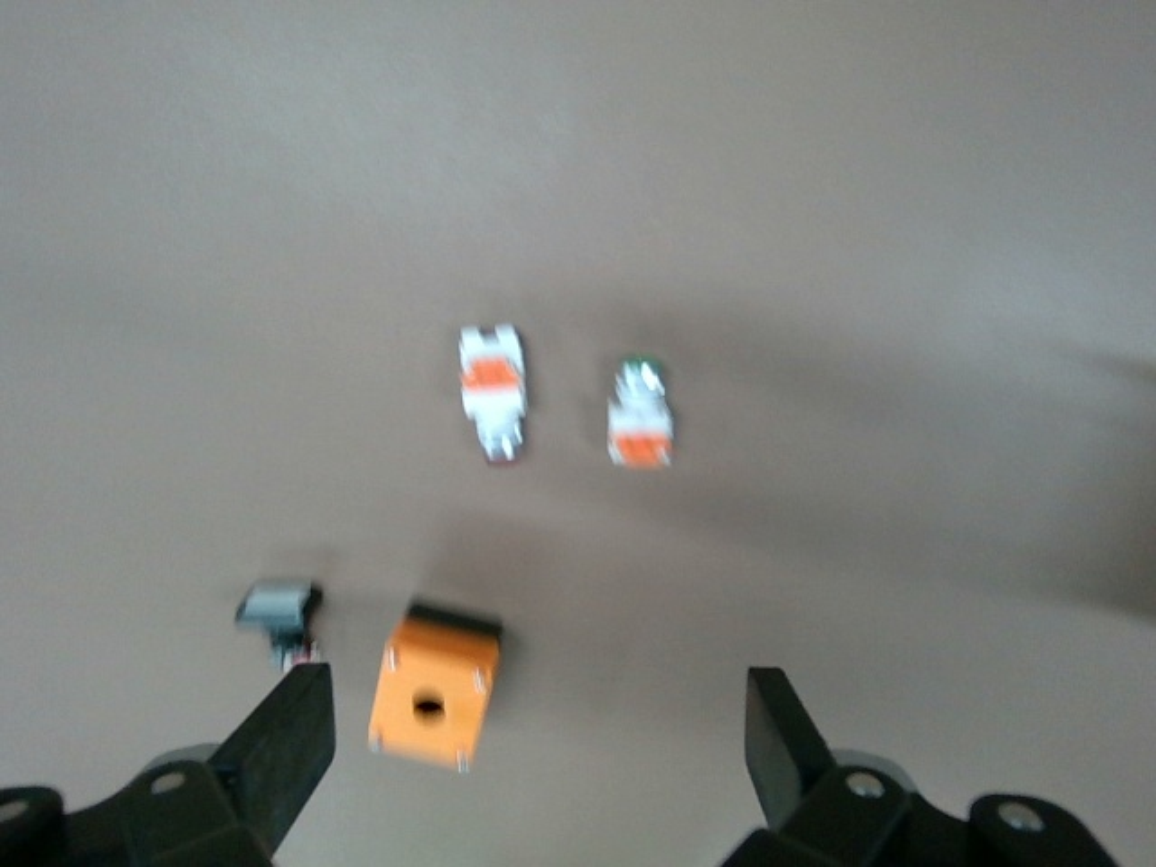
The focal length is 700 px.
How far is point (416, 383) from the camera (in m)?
0.464
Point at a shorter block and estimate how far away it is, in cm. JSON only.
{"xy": [638, 412], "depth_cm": 43.8}
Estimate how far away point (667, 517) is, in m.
0.487
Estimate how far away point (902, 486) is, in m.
0.478
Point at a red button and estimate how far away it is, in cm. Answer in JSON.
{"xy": [492, 378], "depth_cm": 43.4}
